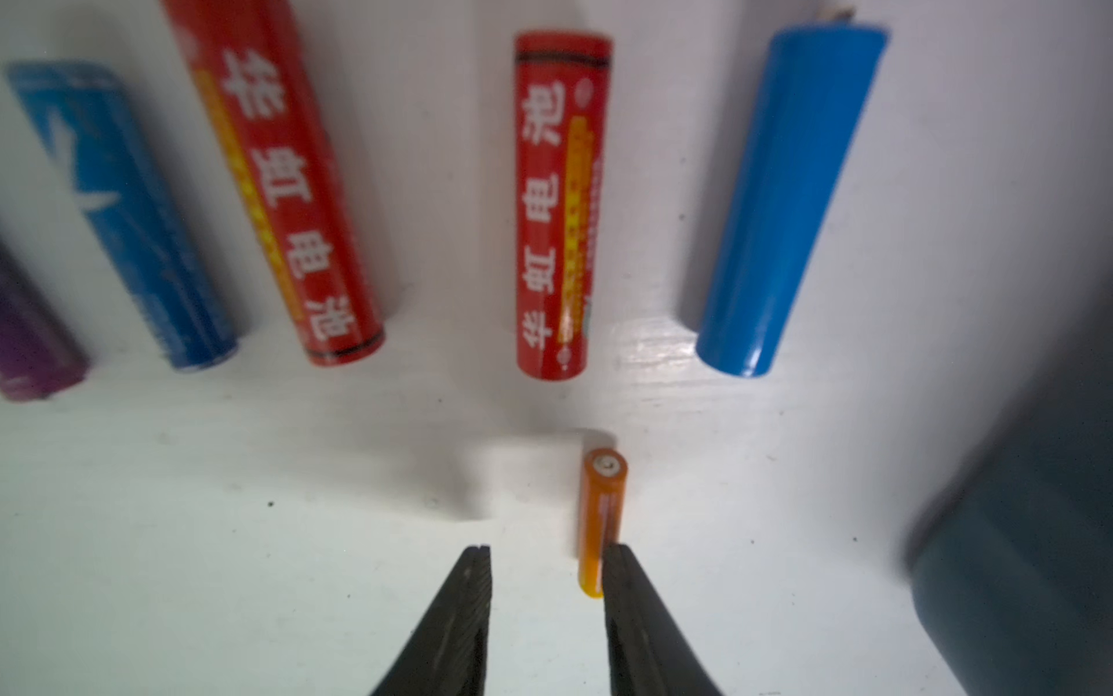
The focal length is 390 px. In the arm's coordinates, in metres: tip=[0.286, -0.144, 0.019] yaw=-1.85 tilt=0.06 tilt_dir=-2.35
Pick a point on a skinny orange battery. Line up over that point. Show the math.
Skinny orange battery: pixel (602, 512)
Spot straight below the gripper: (550, 521)
Error right in the picture ≈ 0.012 m
Error up in the picture ≈ 0.013 m
Picture right, in the arm's axes = (cos(yaw), sin(yaw)) = (cos(-1.85), sin(-1.85)) = (-0.276, -0.961)
Picture up, in the arm's axes = (-sin(yaw), cos(yaw)) = (0.961, -0.276)
Move = error right * picture right + error up * picture up = 0.012 * (-0.276, -0.961) + 0.013 * (0.961, -0.276) = (0.009, -0.015) m
Goal = tip + move = (0.286, -0.144) + (0.009, -0.015) = (0.295, -0.159) m
Length of the move = sqrt(0.009^2 + (-0.015)^2) = 0.017 m
Already lined up (within 0.02 m)? 0.017 < 0.02, so yes
